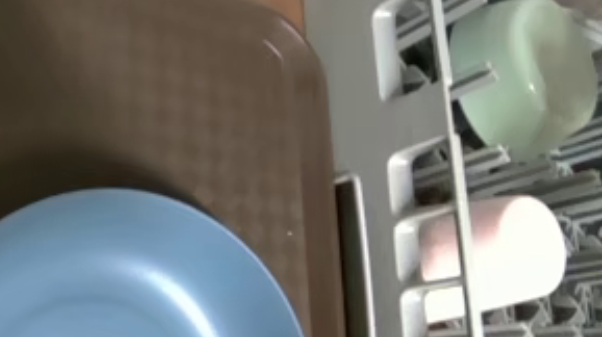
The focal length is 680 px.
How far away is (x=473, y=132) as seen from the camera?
50.0 centimetres

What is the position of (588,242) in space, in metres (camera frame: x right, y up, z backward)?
(0.244, -0.066, -0.619)

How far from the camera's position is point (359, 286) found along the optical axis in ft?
1.340

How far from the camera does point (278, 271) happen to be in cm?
40.4

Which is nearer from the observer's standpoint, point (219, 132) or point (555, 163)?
point (219, 132)

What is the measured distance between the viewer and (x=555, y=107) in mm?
478

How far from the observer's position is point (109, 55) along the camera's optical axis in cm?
37.0

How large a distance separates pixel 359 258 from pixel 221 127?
0.114 metres

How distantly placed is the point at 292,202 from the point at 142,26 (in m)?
0.140

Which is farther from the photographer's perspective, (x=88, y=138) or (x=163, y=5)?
(x=163, y=5)

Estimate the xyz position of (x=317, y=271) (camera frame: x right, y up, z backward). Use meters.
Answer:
(0.009, -0.064, -0.419)

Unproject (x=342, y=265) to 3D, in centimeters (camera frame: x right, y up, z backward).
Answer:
(2.4, -6.0, -42.0)

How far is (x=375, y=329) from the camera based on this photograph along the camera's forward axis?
39.5 cm

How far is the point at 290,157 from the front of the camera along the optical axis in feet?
1.435

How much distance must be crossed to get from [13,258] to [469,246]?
9.00 inches

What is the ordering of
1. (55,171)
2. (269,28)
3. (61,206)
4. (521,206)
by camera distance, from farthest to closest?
(269,28)
(521,206)
(55,171)
(61,206)

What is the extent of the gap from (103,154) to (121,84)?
0.146ft

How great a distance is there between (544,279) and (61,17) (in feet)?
0.987

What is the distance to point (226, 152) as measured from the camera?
404 mm

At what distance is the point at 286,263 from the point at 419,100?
121mm

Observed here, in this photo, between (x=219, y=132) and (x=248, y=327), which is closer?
(x=248, y=327)

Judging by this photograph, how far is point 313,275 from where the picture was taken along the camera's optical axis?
418 mm

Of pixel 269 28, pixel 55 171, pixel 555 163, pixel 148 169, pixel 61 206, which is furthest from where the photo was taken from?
pixel 555 163
